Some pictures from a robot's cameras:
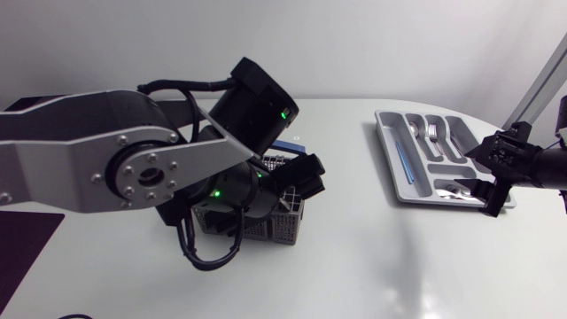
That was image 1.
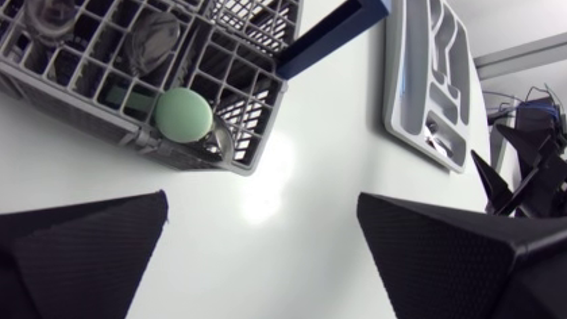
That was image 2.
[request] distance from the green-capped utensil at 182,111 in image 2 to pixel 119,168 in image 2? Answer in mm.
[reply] Close to 141 mm.
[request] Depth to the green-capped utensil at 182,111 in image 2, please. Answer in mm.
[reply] I'd say 128 mm.
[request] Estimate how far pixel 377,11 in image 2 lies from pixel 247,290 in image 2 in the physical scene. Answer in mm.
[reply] I get 277 mm.
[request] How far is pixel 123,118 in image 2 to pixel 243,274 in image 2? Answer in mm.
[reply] Around 214 mm.
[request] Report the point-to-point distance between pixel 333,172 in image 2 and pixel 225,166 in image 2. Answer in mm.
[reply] roughly 229 mm
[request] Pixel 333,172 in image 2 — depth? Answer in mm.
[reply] Close to 370 mm.
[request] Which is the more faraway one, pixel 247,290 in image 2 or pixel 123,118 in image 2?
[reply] It would be pixel 247,290 in image 2.
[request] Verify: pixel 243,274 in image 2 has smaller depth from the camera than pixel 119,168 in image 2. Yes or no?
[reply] No
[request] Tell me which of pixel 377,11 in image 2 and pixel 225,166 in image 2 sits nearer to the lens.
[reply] Pixel 377,11 in image 2 is nearer.
